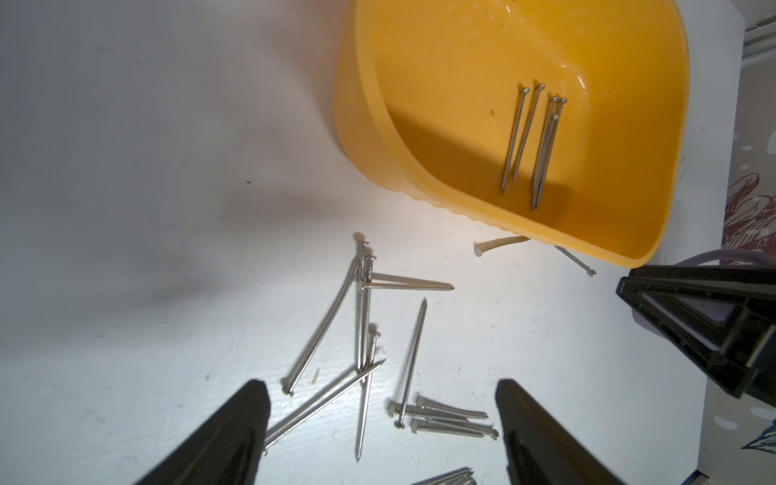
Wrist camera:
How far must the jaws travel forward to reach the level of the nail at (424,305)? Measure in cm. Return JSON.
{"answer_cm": 7.9}
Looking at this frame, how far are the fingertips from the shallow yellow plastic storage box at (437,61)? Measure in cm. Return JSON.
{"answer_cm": 17.3}
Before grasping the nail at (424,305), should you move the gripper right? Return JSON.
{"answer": true}
